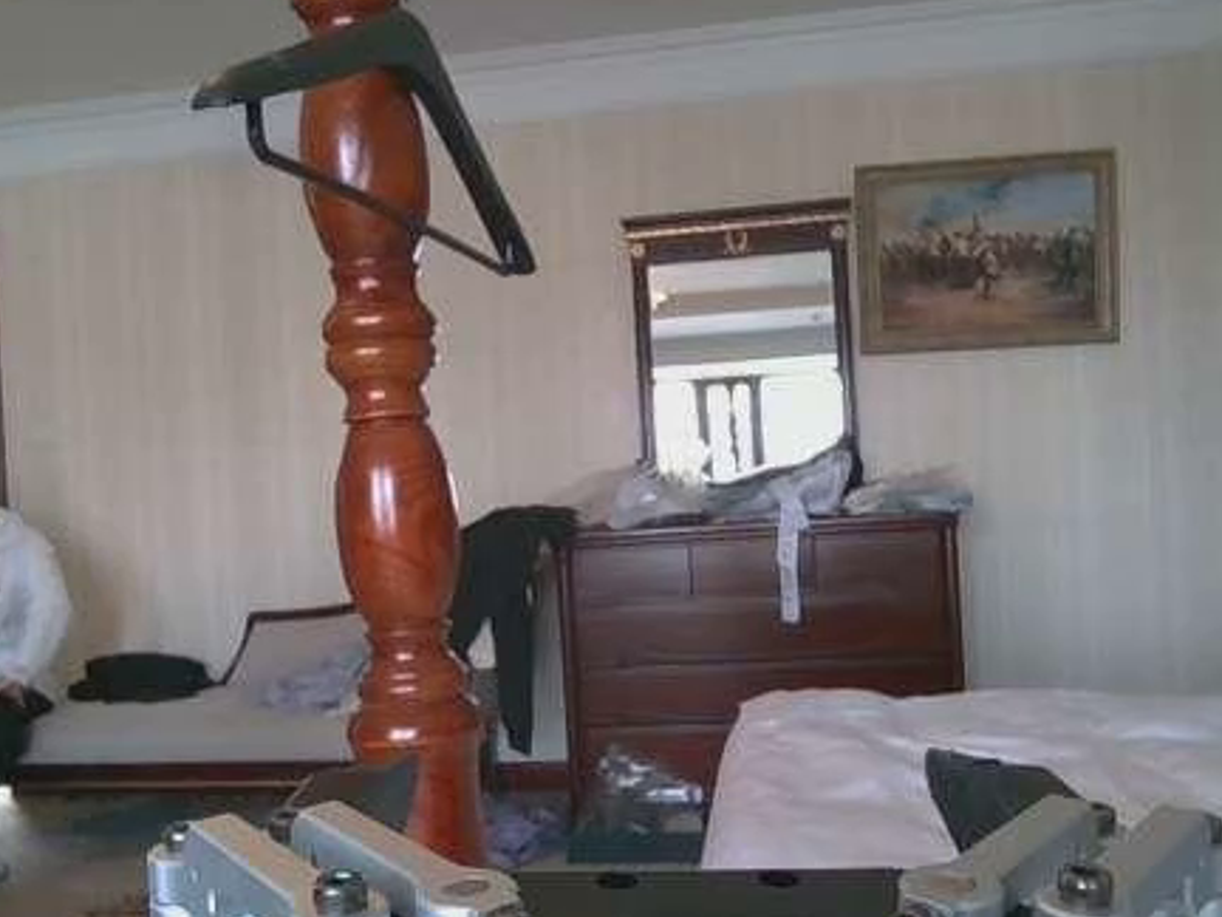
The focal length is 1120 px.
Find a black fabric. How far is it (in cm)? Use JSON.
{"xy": [137, 675], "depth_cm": 379.9}
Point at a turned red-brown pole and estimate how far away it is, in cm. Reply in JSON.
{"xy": [363, 128], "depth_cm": 69.0}
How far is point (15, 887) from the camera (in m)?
3.038
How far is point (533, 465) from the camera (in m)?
3.847
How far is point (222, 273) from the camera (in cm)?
399.5
